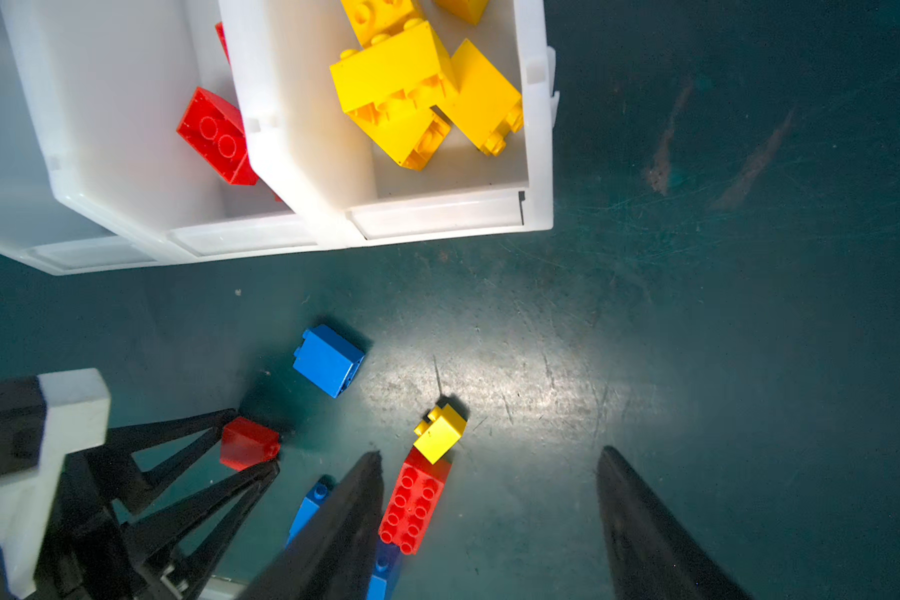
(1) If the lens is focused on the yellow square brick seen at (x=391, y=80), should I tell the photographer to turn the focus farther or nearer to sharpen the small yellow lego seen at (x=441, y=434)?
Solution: Farther.
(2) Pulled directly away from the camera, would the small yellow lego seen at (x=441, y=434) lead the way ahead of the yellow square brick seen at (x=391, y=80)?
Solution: Yes.
